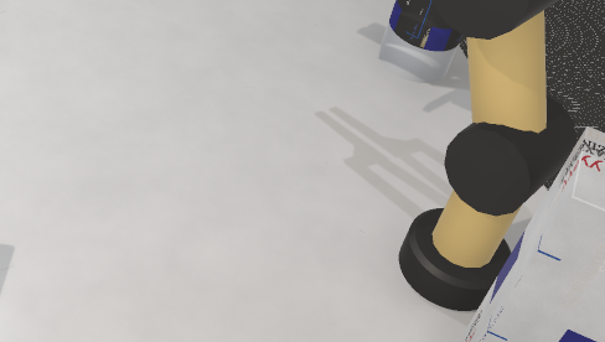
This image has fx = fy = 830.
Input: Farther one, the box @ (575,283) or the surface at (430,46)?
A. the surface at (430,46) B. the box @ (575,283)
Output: A
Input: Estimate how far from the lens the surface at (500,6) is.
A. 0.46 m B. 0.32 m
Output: A
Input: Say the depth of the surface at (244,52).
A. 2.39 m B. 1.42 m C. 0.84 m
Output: C
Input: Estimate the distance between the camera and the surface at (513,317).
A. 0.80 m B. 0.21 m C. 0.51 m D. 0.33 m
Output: C
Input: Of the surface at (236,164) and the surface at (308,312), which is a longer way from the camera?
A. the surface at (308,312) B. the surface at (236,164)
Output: B
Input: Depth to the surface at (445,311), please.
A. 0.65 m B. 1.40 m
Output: A
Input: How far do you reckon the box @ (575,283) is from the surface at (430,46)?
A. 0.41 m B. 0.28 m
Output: A
